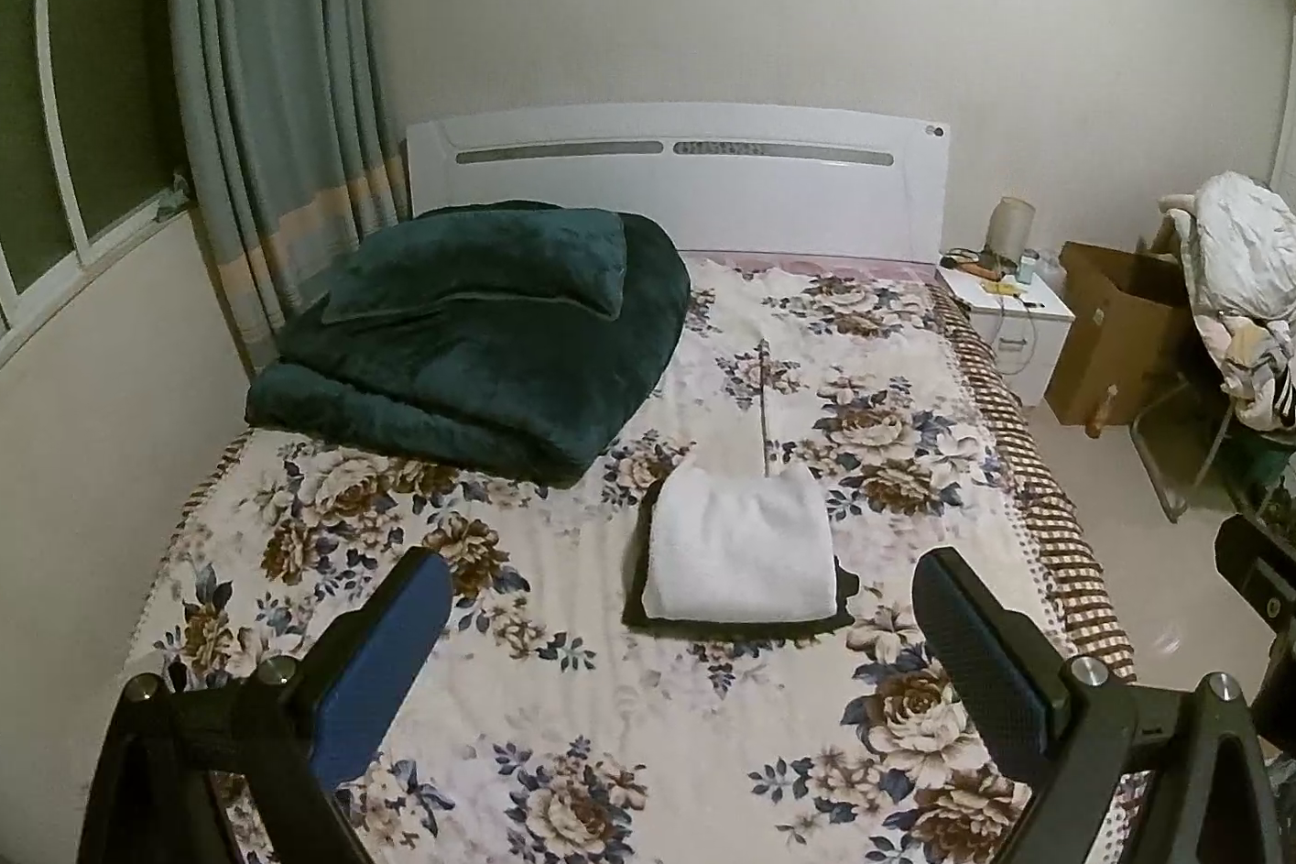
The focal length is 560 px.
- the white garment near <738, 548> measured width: 23.3 cm
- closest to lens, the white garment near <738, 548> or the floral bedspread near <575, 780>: the floral bedspread
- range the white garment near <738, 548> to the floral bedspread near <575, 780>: 35.6 cm
